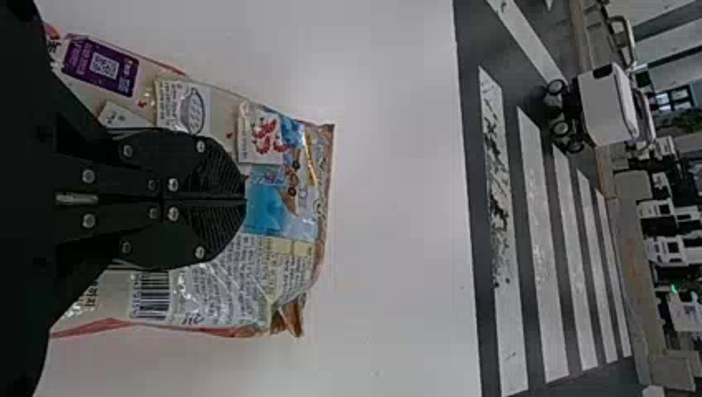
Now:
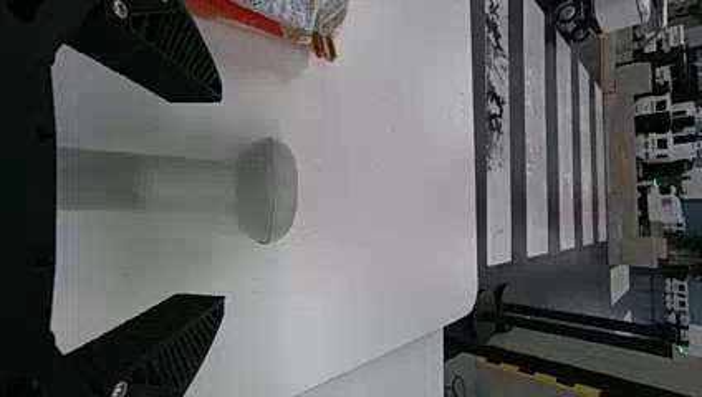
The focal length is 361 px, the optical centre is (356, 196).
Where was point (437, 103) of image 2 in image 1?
[433, 309]
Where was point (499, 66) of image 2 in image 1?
[500, 181]
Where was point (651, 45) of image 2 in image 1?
[644, 154]
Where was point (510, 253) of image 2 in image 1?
[527, 380]
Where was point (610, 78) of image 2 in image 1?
[609, 185]
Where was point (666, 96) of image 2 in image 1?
[667, 201]
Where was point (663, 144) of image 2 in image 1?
[674, 248]
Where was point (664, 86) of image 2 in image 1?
[664, 191]
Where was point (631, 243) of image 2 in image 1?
[661, 358]
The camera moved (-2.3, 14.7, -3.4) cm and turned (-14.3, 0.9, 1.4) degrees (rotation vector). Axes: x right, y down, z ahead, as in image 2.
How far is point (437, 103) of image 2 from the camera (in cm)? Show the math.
Same point in image 1: (433, 309)
Lens distortion: small
Corrected for the turn = (433, 309) rotated by (14.3, -0.9, -1.4) degrees = (425, 214)
Parallax in y = 214 - 103 = 111 px
Pixels from centre = 214 - 196 = 18 px
Depth = (focal length * move down - pixels from centre * move ahead) / parallax = (361 * 14.7 - 18 * (-3.4)) / 111 = (5306.7 - (-61.2)) / 111 = 5367.9 / 111 = 48.4 cm
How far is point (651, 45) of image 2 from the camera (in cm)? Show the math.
Same point in image 1: (644, 154)
Lens distortion: small
Corrected for the turn = (644, 154) rotated by (14.3, -0.9, -1.4) degrees = (651, 51)
Parallax in y = 51 - 45 = 6 px, too small to triangulate
Depth by eye: about 617.0 cm
